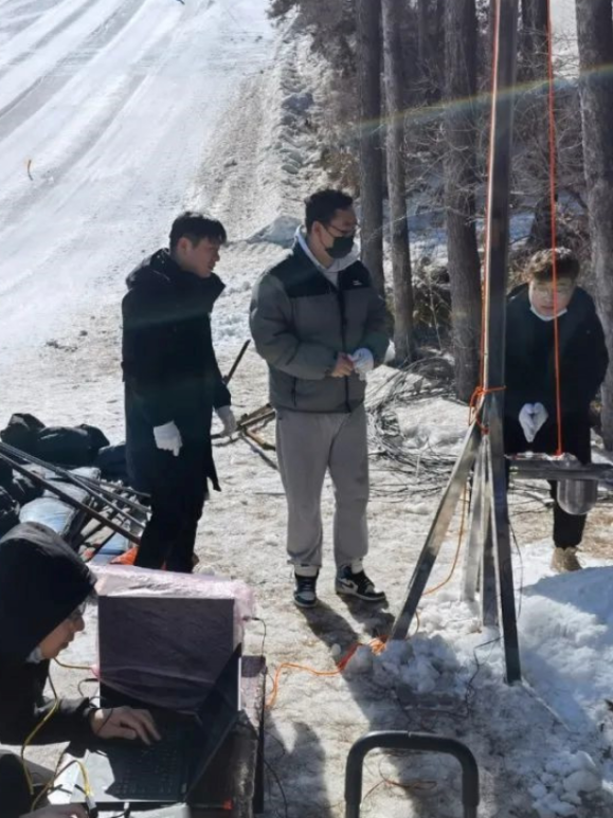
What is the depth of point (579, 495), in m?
4.629
